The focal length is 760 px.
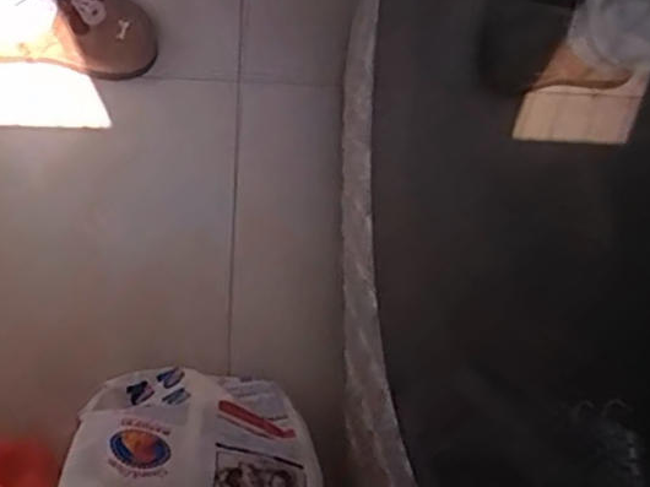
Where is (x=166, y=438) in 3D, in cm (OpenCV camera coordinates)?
(-12.8, 15.6, 60.5)

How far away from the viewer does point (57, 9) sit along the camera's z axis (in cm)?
81.4

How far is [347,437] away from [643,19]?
51.3 cm

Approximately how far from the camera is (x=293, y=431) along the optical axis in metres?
0.70

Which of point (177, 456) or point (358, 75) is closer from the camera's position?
point (177, 456)

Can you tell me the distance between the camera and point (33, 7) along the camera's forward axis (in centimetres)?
80.0

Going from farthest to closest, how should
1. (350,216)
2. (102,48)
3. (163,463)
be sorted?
1. (102,48)
2. (350,216)
3. (163,463)

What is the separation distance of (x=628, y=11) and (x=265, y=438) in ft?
1.83

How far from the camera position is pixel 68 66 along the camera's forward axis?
865 millimetres

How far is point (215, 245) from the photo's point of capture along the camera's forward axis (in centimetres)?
88.9

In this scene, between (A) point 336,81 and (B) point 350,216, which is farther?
(A) point 336,81

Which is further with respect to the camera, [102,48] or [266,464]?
[102,48]

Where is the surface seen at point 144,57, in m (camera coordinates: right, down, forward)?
(-0.211, -0.218, 0.860)

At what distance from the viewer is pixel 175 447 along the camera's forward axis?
0.60 meters

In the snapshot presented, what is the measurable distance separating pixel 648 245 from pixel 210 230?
47.3 cm

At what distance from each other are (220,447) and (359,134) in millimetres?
339

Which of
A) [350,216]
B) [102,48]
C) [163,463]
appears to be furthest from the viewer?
[102,48]

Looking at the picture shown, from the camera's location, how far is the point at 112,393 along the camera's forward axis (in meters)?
0.75

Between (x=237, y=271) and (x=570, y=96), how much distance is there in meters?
0.40

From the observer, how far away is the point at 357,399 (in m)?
0.73

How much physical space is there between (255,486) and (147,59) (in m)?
0.51

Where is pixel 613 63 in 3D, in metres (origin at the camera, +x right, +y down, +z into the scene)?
(0.277, -0.176, 0.774)

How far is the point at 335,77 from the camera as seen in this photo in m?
0.87
